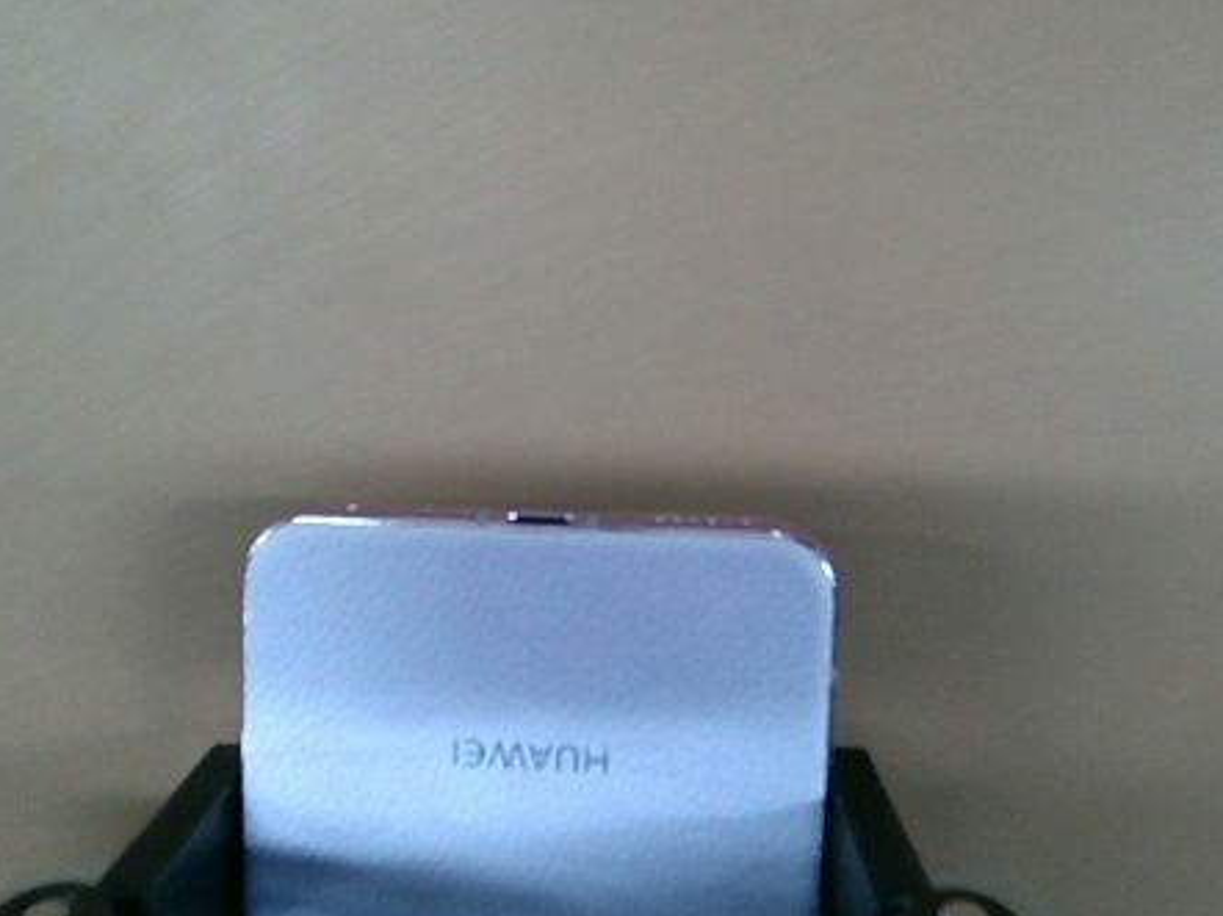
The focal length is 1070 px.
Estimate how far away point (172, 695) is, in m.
0.161
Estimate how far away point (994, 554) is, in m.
0.172
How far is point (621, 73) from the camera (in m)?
0.163
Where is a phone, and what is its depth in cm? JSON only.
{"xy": [540, 731], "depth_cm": 13.2}
